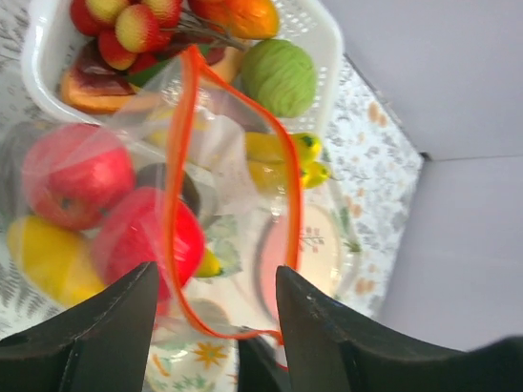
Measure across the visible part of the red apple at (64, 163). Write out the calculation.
Real span ≈ 7.0 cm
Endpoints: (40, 139), (109, 208)
Span in the image = √((109 - 40)² + (208 - 139)²) = 98 px
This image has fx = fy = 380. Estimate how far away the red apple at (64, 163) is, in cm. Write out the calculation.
Depth = focal length · real span / span in the image = 380 · 7.0 / 98 = 27.1 cm
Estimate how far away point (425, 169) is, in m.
0.938
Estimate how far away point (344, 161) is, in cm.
70.0
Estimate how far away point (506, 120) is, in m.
0.721
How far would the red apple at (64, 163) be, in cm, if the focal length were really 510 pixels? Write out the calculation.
Depth = focal length · real span / span in the image = 510 · 7.0 / 98 = 36.4 cm
